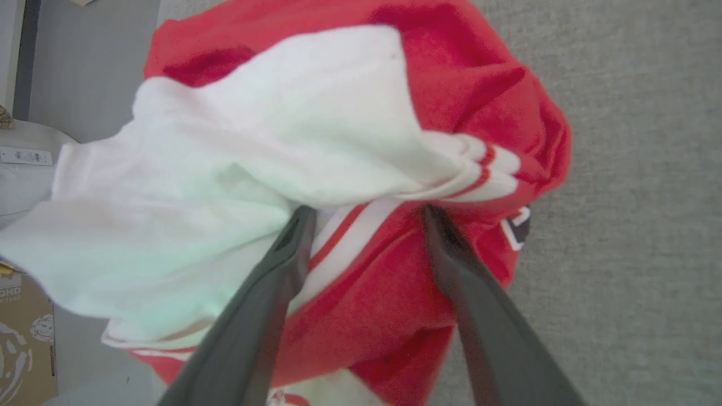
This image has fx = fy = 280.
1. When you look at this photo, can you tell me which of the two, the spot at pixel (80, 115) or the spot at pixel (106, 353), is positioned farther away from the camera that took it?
The spot at pixel (80, 115)
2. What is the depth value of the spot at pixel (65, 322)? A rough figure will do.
~739 mm
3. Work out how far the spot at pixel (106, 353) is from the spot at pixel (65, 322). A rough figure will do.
~201 mm
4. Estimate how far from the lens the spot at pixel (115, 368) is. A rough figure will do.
~671 mm
